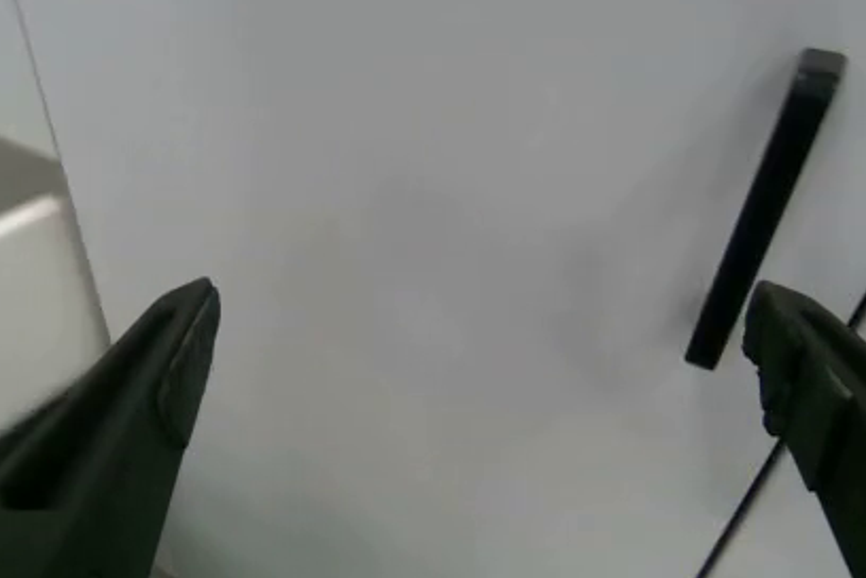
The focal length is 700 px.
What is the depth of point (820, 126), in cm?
18.3
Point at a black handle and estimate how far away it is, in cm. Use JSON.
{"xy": [820, 64], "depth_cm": 18.4}
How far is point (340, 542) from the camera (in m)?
0.46
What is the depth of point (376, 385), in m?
0.36
